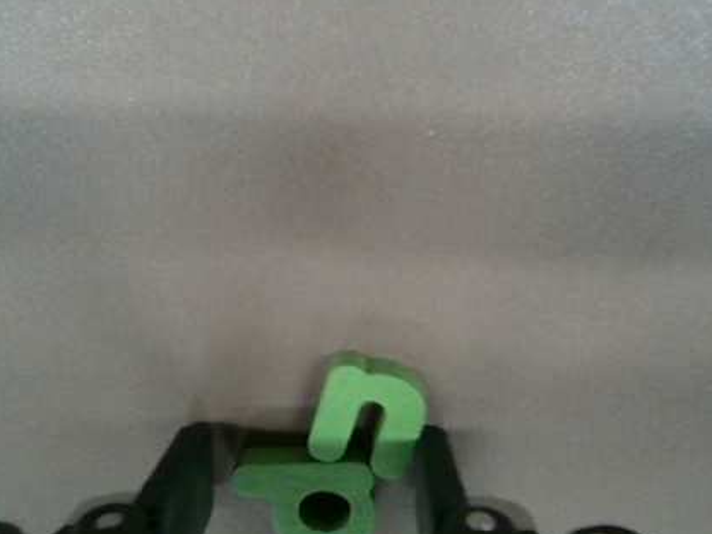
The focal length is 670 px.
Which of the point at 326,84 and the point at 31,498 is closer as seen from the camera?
the point at 326,84

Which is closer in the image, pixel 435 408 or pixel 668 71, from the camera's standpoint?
pixel 668 71

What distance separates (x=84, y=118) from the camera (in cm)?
13.6

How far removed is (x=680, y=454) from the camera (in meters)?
0.154

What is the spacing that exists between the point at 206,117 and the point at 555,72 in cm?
7.1

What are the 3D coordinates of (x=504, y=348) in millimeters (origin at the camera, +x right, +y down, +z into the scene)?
(33, 18, 147)

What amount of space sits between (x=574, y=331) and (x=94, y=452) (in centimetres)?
11.3

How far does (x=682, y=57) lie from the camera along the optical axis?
130 millimetres

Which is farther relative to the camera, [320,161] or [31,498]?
[31,498]

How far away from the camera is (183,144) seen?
137 millimetres

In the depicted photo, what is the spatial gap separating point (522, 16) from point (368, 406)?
0.089 metres

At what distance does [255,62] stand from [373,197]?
37 mm

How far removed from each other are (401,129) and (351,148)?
1.1 cm

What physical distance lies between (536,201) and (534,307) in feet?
0.077

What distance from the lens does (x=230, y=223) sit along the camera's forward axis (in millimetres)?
141

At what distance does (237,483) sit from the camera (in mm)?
147

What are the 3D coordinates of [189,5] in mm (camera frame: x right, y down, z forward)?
(-33, -52, 129)

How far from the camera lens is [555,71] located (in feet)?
0.431

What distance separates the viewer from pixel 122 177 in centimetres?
13.9

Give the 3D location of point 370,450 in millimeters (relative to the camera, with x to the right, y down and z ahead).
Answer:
(3, 41, 152)

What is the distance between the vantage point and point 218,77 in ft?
0.437
